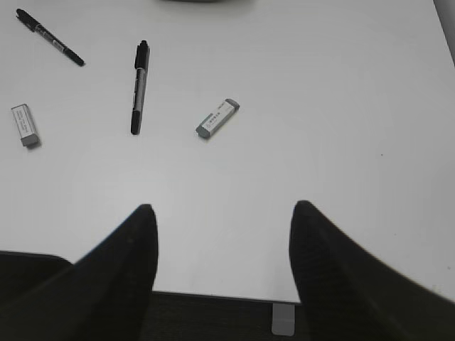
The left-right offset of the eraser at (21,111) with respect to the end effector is 22.0 centimetres to the left.
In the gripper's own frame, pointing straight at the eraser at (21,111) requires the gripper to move down.
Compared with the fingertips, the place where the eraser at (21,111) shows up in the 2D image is higher.
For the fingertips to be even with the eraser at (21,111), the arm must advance 28.1 centimetres.
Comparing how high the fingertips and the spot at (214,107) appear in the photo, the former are lower.
